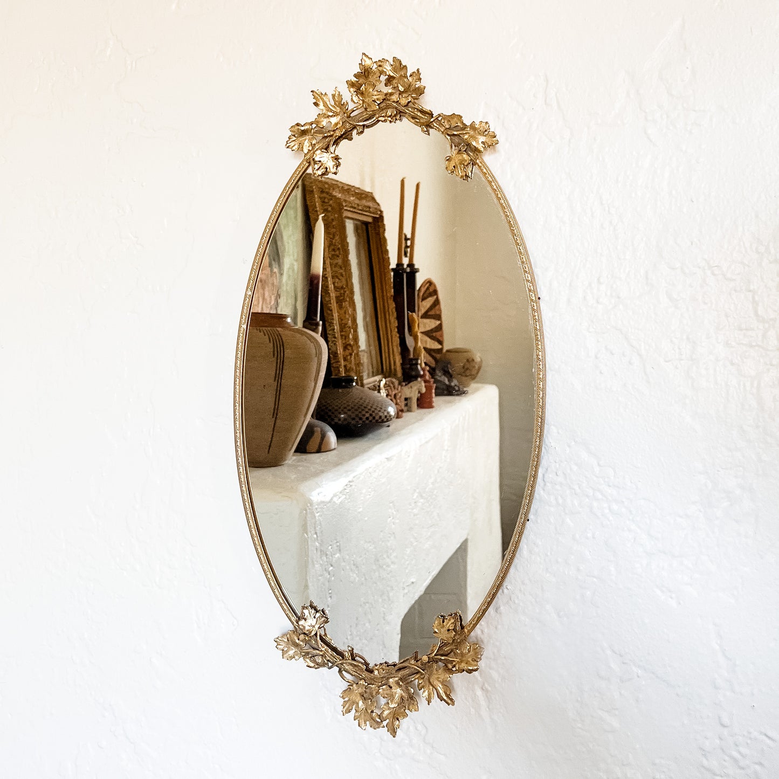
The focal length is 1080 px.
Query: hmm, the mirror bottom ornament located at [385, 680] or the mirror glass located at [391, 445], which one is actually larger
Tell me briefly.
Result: I'd go with the mirror glass.
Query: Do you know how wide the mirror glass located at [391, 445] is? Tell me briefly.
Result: Looks like 10.6 in.
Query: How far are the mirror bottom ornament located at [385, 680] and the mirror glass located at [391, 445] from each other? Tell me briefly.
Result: It's about 9.0 in.
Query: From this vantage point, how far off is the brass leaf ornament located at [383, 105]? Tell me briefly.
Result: 40.6 in or so.
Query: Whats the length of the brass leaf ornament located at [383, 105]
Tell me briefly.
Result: Approximately 7.3 in.
